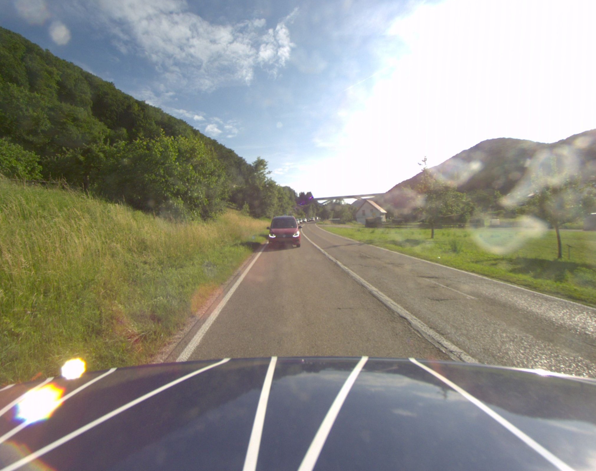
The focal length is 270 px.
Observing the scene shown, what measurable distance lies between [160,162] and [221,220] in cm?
1324

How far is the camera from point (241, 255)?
38.7 ft

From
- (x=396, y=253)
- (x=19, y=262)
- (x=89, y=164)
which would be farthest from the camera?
(x=89, y=164)

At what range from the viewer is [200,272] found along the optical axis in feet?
25.9

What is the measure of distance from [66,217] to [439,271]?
11736 millimetres

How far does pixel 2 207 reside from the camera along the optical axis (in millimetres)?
6619

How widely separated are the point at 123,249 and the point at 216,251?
15.3 ft

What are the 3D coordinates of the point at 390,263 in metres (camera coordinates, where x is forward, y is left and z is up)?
(9.75, -3.16, -0.95)

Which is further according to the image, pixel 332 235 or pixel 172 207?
pixel 332 235

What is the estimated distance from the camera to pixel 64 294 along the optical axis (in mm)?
4282

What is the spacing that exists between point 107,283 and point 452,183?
75.6 feet

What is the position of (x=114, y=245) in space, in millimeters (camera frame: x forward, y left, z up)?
(7861, 5735, -310)

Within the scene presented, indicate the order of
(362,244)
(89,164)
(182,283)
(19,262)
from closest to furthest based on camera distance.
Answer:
1. (19,262)
2. (182,283)
3. (362,244)
4. (89,164)

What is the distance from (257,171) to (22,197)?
158ft

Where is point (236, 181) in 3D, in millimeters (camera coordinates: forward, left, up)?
(73372, 17742, 15158)

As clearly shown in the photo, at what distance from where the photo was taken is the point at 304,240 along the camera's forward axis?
20.4 m

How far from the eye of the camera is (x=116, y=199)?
13815mm

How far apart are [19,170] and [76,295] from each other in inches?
901

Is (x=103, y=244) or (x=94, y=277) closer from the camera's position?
(x=94, y=277)

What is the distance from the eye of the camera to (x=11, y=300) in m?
3.49

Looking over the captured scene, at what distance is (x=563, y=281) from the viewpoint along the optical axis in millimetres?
8113

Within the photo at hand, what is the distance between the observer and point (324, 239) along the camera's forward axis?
20.3 meters

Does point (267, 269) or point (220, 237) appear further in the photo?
point (220, 237)
